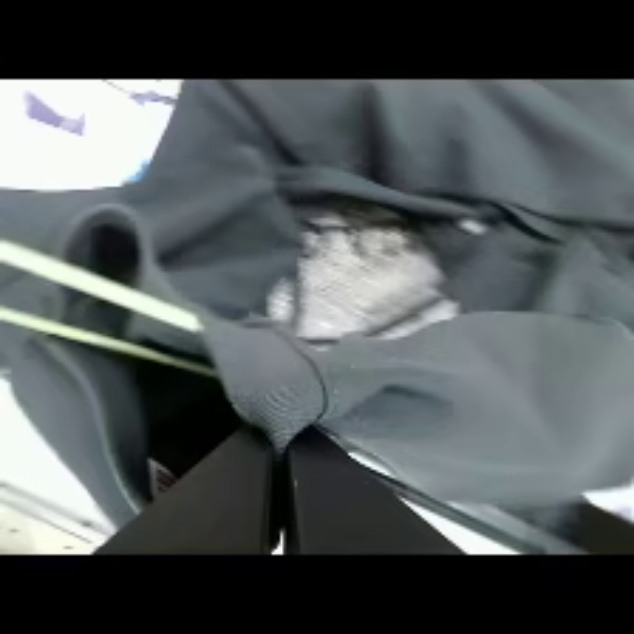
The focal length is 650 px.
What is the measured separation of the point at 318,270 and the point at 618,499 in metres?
0.269

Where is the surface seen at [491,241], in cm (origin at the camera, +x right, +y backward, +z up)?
(15.3, -45.9, 7.8)

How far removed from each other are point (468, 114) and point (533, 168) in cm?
5.8

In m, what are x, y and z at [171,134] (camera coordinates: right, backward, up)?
(-0.074, -0.463, 0.155)

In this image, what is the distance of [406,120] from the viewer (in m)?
0.437

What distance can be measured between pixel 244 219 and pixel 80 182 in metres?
0.125

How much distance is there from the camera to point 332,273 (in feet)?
1.553

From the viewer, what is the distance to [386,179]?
456mm

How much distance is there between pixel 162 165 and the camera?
18.25 inches

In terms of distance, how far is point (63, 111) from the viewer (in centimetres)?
46.7

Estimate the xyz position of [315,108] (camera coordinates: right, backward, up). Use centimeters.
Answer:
(2.8, -44.6, 16.7)

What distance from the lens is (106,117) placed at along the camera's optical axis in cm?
46.6

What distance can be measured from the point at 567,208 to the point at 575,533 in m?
0.231

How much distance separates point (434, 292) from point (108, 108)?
0.879ft

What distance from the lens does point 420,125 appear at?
43.7 cm

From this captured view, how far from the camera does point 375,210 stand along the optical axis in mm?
465

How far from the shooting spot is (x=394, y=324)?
1.543 ft

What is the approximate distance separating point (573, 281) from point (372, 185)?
15.1 centimetres
